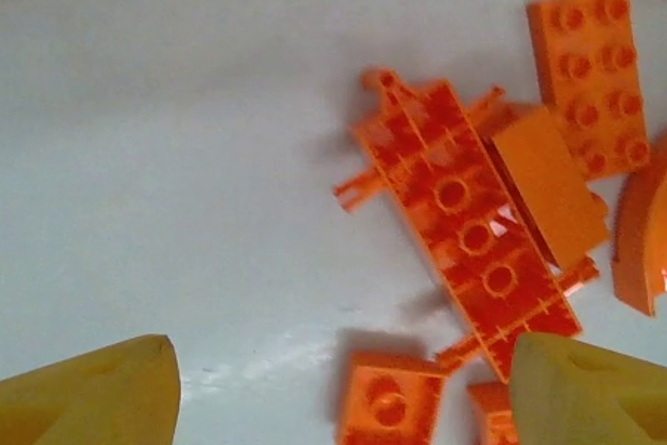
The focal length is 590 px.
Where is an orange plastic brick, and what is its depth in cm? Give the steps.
Position in the image: (581, 36)
Endpoints: (542, 92), (638, 76)
Size in the image = sqrt((638 - 542)**2 + (92 - 76)**2) = 97 px
Real size ~ 3.4 cm
Distance = focal length * real size / size in the image = 590 * 3.4 / 97 = 20.7 cm
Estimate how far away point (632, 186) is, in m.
0.21
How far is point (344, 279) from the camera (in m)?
0.20
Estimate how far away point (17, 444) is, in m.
0.07
